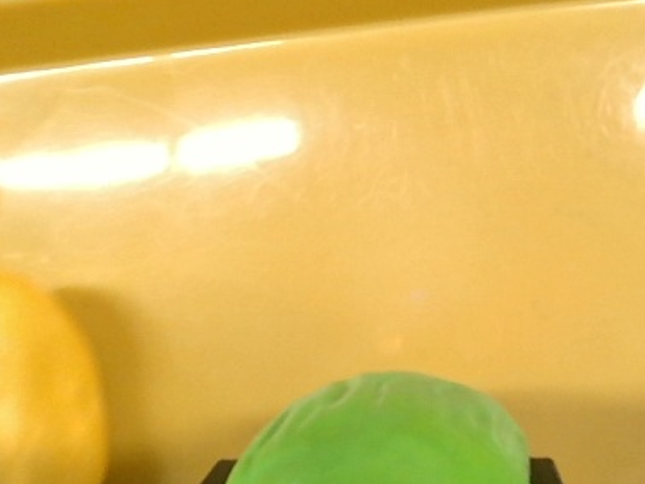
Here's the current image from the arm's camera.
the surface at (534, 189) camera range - 0.221m
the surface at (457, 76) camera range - 0.227m
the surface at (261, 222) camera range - 0.234m
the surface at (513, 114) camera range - 0.223m
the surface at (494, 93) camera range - 0.225m
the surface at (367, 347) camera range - 0.226m
